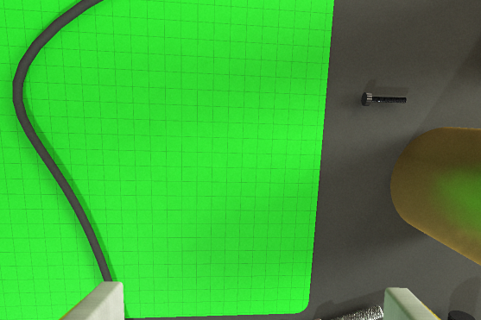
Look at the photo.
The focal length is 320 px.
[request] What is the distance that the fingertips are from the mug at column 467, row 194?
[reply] 0.136 m
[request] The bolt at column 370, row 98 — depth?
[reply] 0.227 m
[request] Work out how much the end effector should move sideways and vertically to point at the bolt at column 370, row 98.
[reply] 0.081 m to the right; 0.089 m up
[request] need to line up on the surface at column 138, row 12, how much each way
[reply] 0.074 m to the left; 0.141 m up
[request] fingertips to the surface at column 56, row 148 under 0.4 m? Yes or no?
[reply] yes
